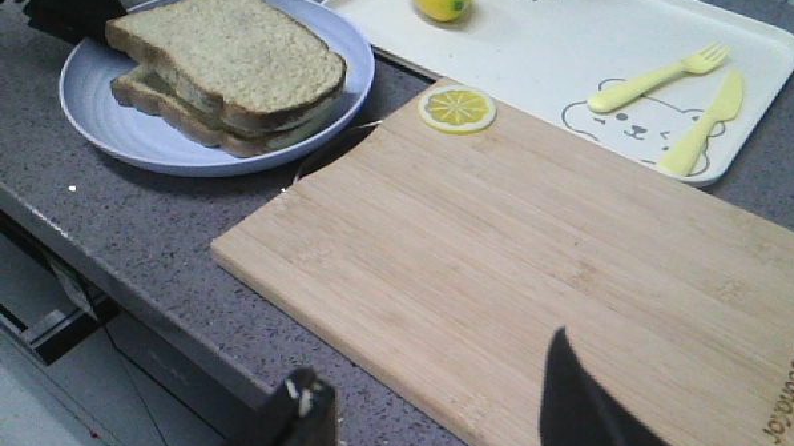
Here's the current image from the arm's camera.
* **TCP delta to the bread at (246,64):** Left: 0.13 m; up: 0.02 m; forward: 0.37 m.
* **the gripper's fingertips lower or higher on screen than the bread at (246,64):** Lower.
